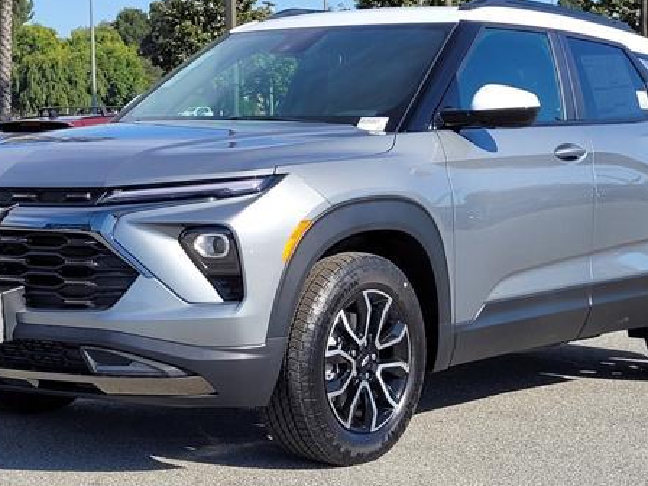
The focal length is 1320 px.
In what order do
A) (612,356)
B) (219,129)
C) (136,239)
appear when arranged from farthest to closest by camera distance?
(612,356)
(219,129)
(136,239)

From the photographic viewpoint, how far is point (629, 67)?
6822mm

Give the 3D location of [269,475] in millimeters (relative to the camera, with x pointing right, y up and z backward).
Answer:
(-205, -878, -5028)

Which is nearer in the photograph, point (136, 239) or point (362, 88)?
point (136, 239)

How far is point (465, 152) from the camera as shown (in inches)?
216

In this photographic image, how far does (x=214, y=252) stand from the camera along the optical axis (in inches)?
180

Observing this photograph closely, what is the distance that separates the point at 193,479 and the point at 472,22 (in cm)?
236

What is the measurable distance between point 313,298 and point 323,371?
0.27 meters

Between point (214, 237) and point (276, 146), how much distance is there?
52cm

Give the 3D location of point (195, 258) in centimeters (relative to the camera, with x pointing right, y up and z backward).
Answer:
(-44, -5, -457)

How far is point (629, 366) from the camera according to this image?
298 inches

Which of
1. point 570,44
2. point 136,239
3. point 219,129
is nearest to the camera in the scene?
point 136,239

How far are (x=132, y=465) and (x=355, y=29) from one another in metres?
2.22

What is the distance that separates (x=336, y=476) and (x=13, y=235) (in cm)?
149

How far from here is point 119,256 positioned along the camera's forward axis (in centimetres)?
457

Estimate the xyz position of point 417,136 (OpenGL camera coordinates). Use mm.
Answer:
(378, 431, -5349)

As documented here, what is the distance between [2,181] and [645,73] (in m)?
3.58

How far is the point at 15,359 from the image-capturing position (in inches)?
191

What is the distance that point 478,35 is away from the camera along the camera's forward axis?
19.2 ft

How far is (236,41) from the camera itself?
654 centimetres

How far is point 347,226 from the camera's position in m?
4.90

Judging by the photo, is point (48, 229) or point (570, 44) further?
point (570, 44)

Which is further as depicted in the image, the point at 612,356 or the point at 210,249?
the point at 612,356
